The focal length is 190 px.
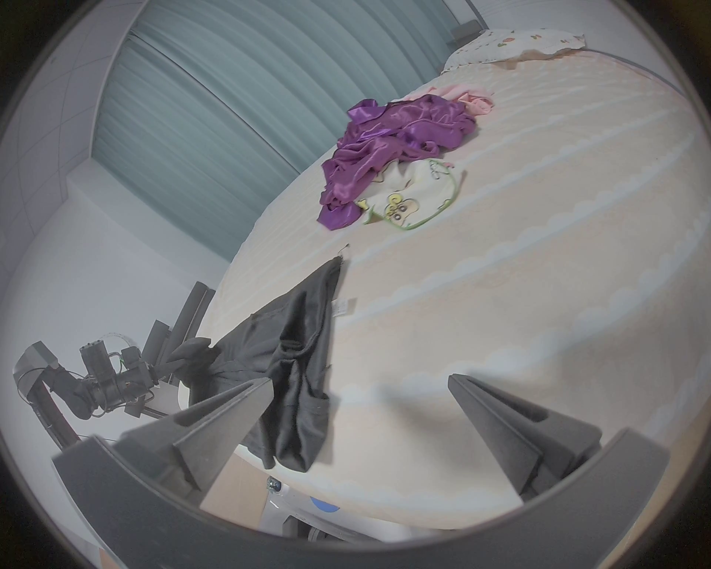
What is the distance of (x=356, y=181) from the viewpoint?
0.21 metres

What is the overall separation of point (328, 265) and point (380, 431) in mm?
181

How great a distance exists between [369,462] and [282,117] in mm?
1796

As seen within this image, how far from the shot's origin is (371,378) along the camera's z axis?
0.463 feet

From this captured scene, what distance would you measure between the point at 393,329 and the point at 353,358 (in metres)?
0.04

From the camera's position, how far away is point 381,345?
0.15 metres

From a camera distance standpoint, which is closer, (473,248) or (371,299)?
(473,248)

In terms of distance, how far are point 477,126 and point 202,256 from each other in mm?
2770

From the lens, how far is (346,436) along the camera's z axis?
0.12 metres

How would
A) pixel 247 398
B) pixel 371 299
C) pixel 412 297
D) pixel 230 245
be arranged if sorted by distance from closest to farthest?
pixel 247 398
pixel 412 297
pixel 371 299
pixel 230 245

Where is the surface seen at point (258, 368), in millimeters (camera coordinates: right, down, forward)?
(-126, 109, 223)

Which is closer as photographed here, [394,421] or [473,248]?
[394,421]

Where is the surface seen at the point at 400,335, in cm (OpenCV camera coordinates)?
(3.6, 4.0, 14.6)

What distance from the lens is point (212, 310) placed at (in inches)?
28.68

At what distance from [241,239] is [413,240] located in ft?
7.63

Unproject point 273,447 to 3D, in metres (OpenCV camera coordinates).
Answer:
(-0.067, 0.133, 0.121)

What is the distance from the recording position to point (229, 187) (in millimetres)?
1516

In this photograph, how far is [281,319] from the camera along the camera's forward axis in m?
0.24

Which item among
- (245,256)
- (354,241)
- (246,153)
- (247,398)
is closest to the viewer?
(247,398)

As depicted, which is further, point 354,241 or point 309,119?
point 309,119

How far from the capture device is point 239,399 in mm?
63

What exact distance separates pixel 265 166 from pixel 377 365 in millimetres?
1834

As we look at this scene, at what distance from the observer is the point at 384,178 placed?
0.21 meters
